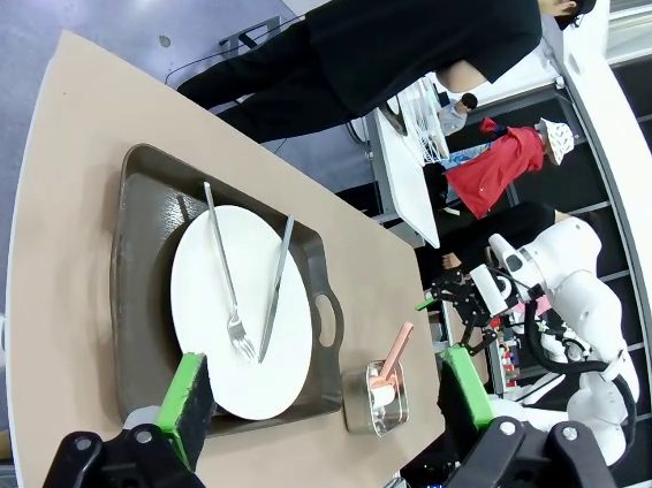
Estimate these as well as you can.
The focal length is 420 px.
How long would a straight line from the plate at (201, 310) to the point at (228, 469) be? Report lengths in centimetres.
17.8 centimetres.

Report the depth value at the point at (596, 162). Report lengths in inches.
149.4 inches.

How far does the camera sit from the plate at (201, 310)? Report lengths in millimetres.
421 millimetres.

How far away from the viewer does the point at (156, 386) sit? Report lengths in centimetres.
35.6 centimetres.

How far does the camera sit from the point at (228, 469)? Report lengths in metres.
0.401 metres.

